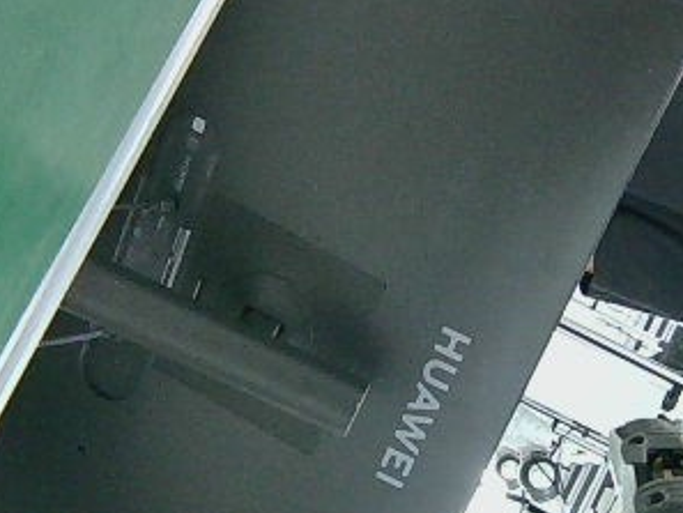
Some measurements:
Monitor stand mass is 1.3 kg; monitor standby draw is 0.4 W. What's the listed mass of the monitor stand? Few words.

1.3 kg

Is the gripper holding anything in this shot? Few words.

nothing visibly held

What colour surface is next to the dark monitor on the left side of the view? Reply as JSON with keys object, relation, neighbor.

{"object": "dark monitor", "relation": "next to", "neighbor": "green surface with white edge"}

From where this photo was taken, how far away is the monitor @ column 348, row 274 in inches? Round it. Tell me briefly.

25 inches.

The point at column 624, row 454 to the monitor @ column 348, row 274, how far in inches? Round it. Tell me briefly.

About 17 inches, straight-line.

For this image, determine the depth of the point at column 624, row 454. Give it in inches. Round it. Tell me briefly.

About 8 inches from the camera.

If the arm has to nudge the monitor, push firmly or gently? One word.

Gently

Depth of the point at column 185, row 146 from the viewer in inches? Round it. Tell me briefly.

The camera is 26 inches from the point at column 185, row 146.

